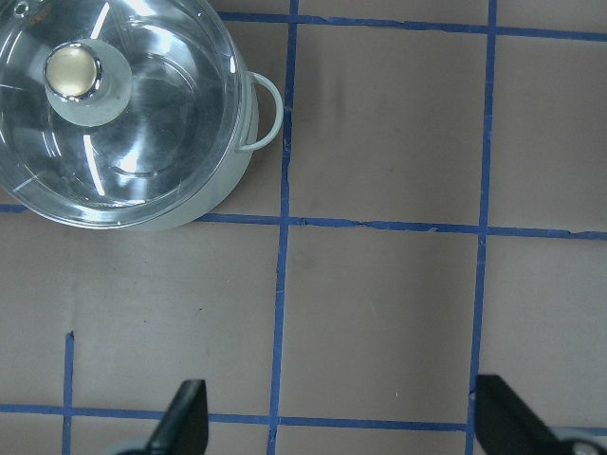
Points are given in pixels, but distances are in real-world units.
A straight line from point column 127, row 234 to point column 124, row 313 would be 3.6 in long.
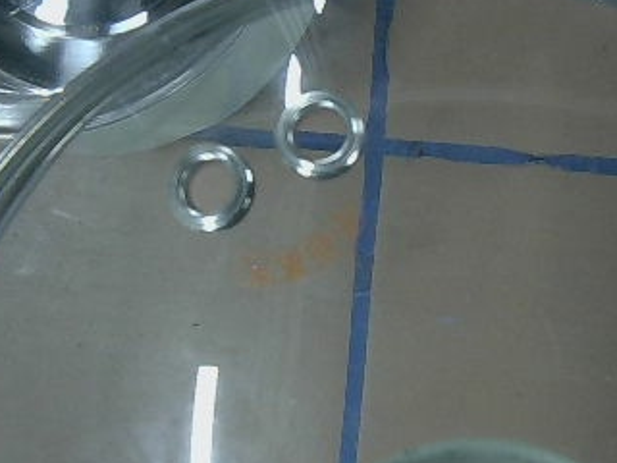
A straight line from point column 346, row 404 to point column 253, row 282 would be 3.5 in long.
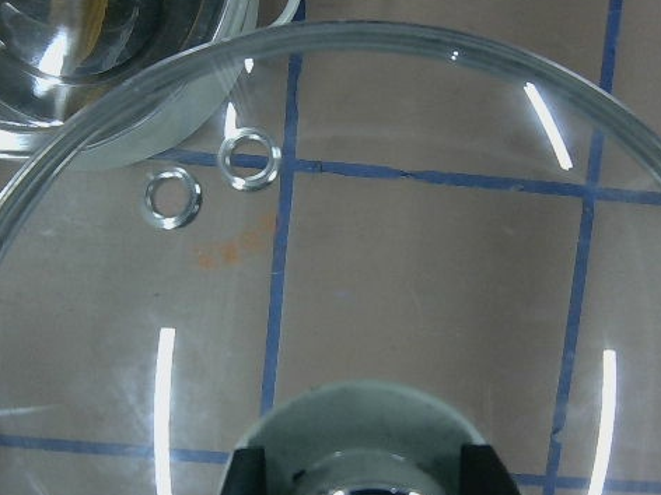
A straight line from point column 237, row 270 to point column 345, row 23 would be 12.2 in long.
